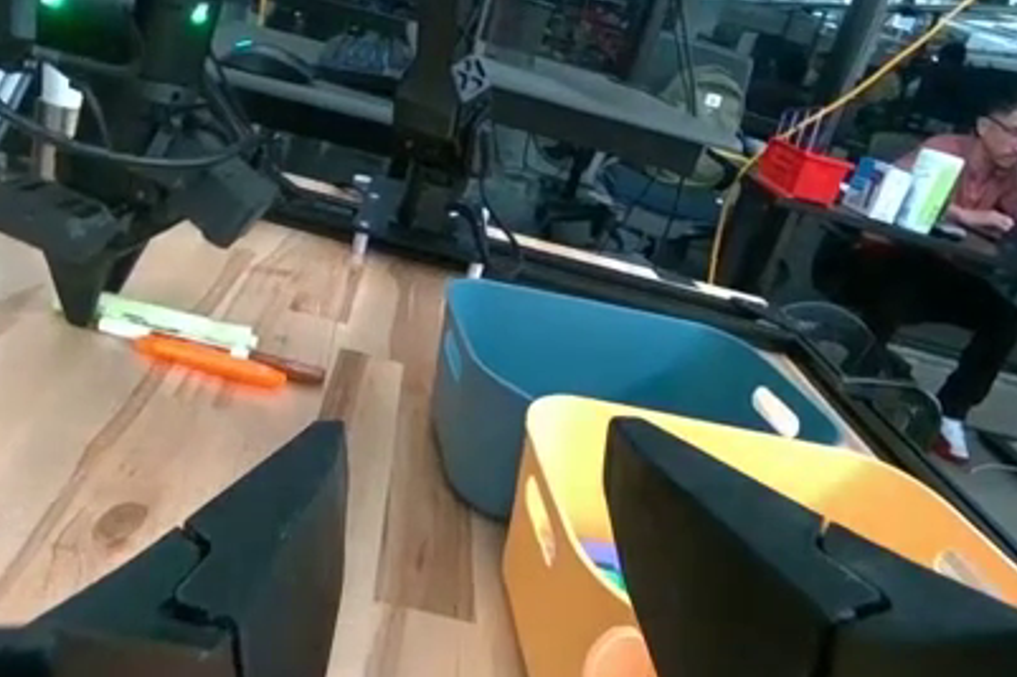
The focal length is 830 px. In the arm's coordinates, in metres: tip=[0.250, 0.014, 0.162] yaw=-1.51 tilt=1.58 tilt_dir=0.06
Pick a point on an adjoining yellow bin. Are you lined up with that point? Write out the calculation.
Adjoining yellow bin: at (571, 604)
Going straight down, the gripper lands: below the picture
Offset right in the picture ≈ 0.079 m
Offset up in the picture ≈ 0.129 m
Picture right, in the arm's axes = (cos(yaw), sin(yaw)) = (cos(-1.51), sin(-1.51)) = (0.061, -0.998)
Picture up, in the arm's axes = (-sin(yaw), cos(yaw)) = (0.998, 0.061)
Move = offset right × picture right + offset up × picture up = 0.079 × (0.061, -0.998) + 0.129 × (0.998, 0.061) = (0.134, -0.071) m
New position = tip + move = (0.250, 0.014) + (0.134, -0.071) = (0.384, -0.057) m
Length of the move = √(0.134² + (-0.071)²) = 0.152 m
Lined up (within 0.02 m)? 0.152 ≥ 0.02, so no
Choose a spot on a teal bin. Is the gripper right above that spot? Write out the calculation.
Teal bin: at (536, 343)
Going straight down, the gripper lands: below the picture
Offset right in the picture ≈ 0.106 m
Offset up in the picture ≈ 0.373 m
Picture right, in the arm's axes = (cos(yaw), sin(yaw)) = (cos(-1.51), sin(-1.51)) = (0.061, -0.998)
Picture up, in the arm's axes = (-sin(yaw), cos(yaw)) = (0.998, 0.061)
Move = offset right × picture right + offset up × picture up = 0.106 × (0.061, -0.998) + 0.373 × (0.998, 0.061) = (0.379, -0.083) m
New position = tip + move = (0.250, 0.014) + (0.379, -0.083) = (0.629, -0.069) m
Length of the move = √(0.379² + (-0.083)²) = 0.388 m
Lined up (within 0.02 m)? 0.388 ≥ 0.02, so no
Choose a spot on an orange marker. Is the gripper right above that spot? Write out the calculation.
Orange marker: at (204, 358)
Going straight down, the gripper lands: below the picture
Offset right in the picture ≈ -0.086 m
Offset up in the picture ≈ 0.339 m
Picture right, in the arm's axes = (cos(yaw), sin(yaw)) = (cos(-1.51), sin(-1.51)) = (0.061, -0.998)
Picture up, in the arm's axes = (-sin(yaw), cos(yaw)) = (0.998, 0.061)
Move = offset right × picture right + offset up × picture up = -0.086 × (0.061, -0.998) + 0.339 × (0.998, 0.061) = (0.333, 0.107) m
New position = tip + move = (0.250, 0.014) + (0.333, 0.107) = (0.583, 0.121) m
Length of the move = √(0.333² + 0.107²) = 0.350 m
Lined up (within 0.02 m)? 0.350 ≥ 0.02, so no
